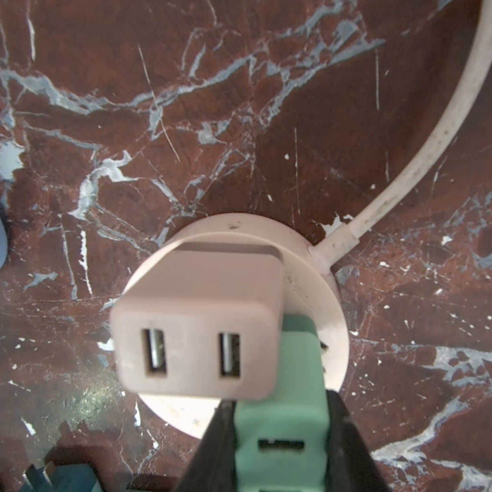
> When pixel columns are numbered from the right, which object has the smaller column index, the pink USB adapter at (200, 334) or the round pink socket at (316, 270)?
The round pink socket.
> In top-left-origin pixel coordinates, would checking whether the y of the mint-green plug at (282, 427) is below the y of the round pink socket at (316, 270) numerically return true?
No.
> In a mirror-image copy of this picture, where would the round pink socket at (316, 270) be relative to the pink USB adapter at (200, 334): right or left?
Left.
